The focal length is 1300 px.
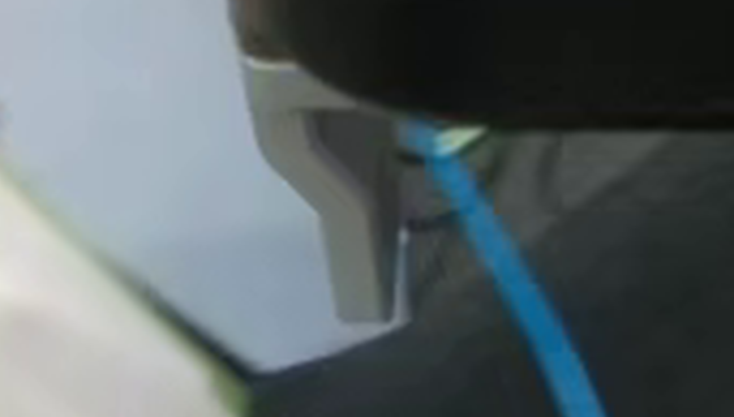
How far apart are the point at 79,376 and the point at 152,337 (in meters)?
0.140

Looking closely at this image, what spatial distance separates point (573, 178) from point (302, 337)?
317 mm

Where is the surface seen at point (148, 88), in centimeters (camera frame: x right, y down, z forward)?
(-16.7, -9.2, 103.4)

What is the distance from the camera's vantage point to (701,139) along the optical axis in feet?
2.980

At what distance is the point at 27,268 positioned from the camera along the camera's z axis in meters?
0.752

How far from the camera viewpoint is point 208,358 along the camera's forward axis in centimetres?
95.1

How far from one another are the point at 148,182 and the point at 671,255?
1.257 ft

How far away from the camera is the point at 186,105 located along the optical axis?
1.070 metres

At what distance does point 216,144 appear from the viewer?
3.538ft

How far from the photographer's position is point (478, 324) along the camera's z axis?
0.896 metres

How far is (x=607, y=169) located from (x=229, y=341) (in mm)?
402

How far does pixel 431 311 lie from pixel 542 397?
0.162 metres

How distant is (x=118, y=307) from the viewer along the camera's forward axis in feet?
2.795

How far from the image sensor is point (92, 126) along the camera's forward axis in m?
0.948

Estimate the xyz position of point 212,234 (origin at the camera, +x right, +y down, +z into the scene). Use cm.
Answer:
(-11.6, 2.0, 100.8)

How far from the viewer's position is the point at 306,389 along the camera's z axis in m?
0.947

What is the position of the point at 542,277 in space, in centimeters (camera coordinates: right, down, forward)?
(12.2, 4.8, 89.9)
